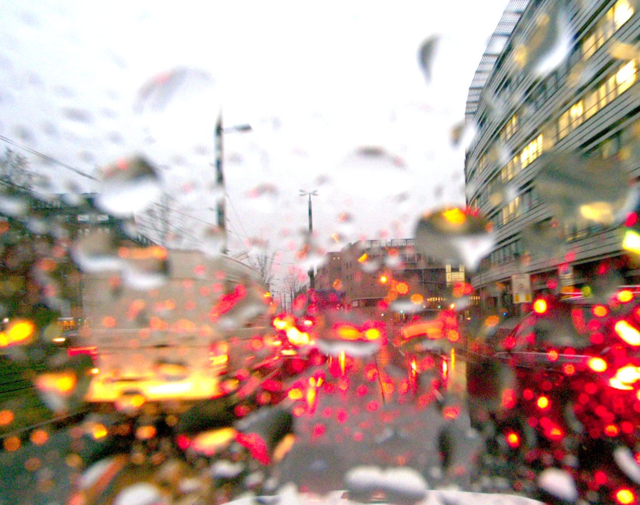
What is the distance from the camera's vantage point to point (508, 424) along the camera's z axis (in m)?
5.76

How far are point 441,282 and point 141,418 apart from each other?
170 ft

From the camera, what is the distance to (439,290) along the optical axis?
54867 millimetres

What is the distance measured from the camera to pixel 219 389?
6.15 metres

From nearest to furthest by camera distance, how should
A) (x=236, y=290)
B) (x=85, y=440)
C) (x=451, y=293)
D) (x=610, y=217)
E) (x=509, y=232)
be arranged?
(x=85, y=440) < (x=236, y=290) < (x=610, y=217) < (x=509, y=232) < (x=451, y=293)

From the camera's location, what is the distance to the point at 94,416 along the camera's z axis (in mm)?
6031

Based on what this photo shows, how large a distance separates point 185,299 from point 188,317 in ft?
0.80

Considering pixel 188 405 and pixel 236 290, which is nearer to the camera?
pixel 188 405

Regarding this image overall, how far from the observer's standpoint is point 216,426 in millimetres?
6051

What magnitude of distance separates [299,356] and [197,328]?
8.08 metres

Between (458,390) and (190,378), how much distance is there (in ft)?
170

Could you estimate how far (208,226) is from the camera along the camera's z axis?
6508mm

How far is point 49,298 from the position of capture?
6.25 metres

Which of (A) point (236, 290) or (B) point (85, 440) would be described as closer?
(B) point (85, 440)

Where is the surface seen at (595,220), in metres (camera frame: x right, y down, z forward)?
(13.45, -1.54, 21.52)

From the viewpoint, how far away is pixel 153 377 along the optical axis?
6.21 metres

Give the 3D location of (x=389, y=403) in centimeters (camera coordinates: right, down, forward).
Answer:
(121, 261, 774)

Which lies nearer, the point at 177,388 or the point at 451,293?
the point at 177,388

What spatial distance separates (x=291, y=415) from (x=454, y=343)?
43.9 metres

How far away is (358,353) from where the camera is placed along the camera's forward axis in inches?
1140

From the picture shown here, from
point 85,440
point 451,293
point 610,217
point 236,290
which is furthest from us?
point 451,293

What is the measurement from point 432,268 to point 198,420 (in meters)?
51.5

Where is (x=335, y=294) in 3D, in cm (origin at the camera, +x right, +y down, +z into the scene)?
(109, 274, 2967)
